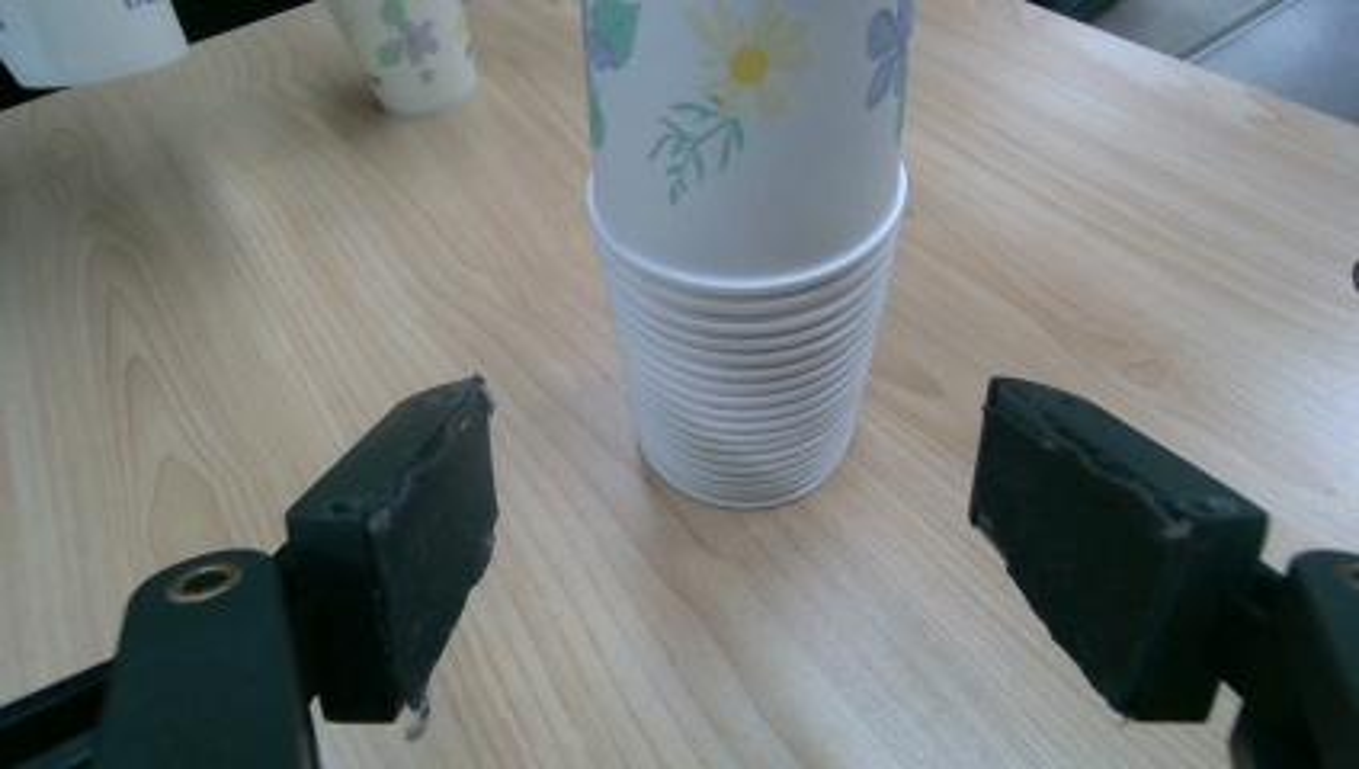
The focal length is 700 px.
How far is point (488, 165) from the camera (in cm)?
33.1
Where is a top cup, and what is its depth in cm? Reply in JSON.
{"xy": [748, 88], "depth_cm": 11.0}
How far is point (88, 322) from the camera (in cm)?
28.6
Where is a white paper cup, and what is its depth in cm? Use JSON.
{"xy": [408, 36], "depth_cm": 32.6}
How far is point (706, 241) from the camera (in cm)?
13.3
